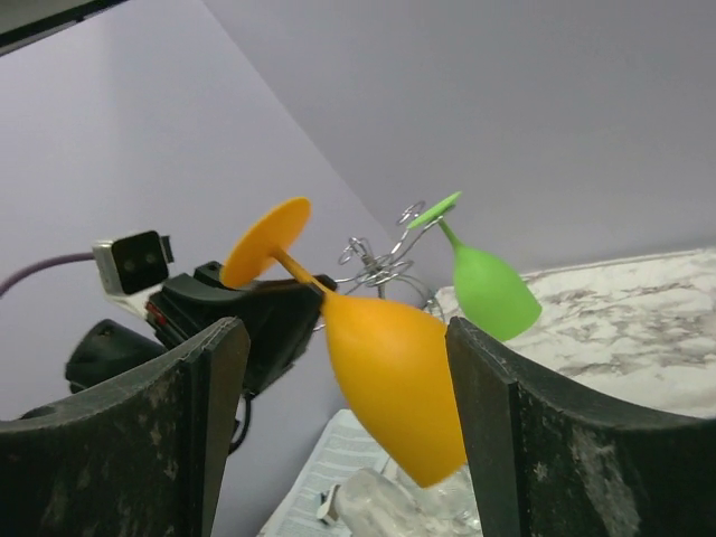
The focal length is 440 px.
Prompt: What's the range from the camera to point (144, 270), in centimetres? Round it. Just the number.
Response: 32

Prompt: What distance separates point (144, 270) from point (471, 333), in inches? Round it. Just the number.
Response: 11

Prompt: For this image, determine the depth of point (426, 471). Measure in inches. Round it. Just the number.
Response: 9

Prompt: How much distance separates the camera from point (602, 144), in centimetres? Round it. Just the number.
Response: 67

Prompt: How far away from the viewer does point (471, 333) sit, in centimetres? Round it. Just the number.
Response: 12

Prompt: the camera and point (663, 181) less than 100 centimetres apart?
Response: Yes

